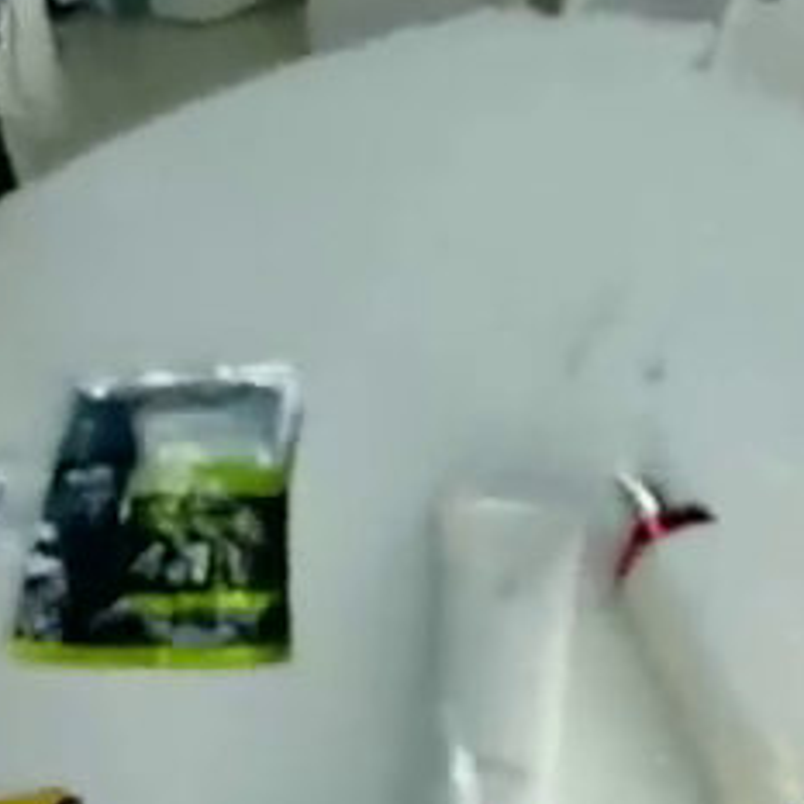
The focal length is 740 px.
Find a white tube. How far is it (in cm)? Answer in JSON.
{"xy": [508, 546], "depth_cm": 29.6}
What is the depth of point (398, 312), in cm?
39.3
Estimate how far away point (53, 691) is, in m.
0.249
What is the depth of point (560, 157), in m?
0.530
